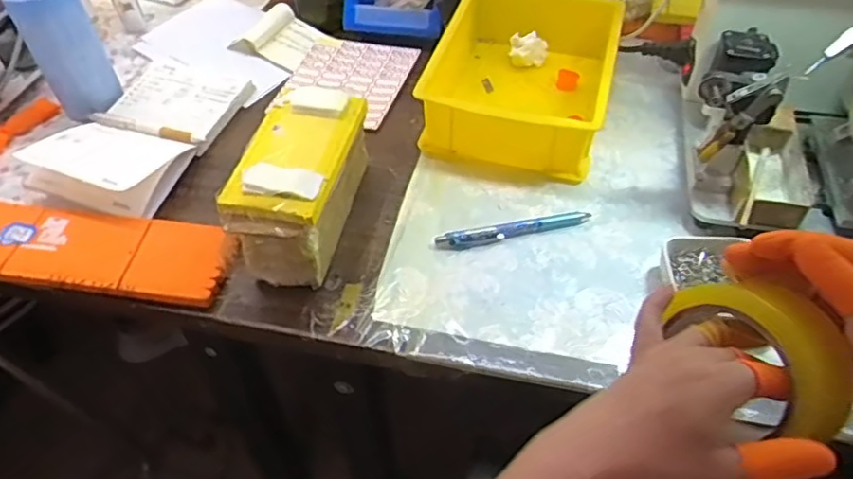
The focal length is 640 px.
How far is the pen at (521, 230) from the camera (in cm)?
57.6
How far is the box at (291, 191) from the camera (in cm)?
55.9
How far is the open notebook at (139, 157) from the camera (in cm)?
66.9
